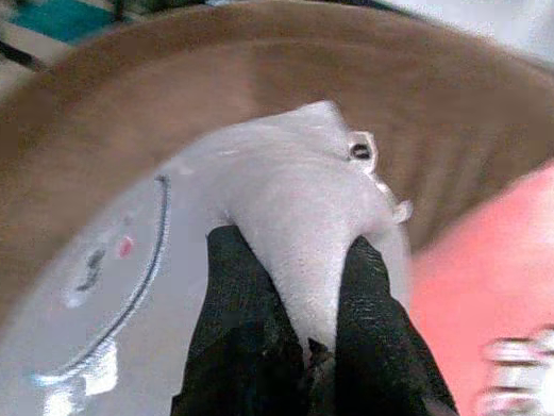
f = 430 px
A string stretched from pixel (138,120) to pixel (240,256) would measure 33 centimeters.
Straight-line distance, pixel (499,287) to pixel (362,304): 23 centimeters.
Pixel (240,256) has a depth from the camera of 7 centimeters.
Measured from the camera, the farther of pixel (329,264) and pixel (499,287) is pixel (499,287).
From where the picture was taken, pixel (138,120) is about 37 centimeters away.
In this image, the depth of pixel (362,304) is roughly 6 centimeters.
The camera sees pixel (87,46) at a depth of 36 centimeters.
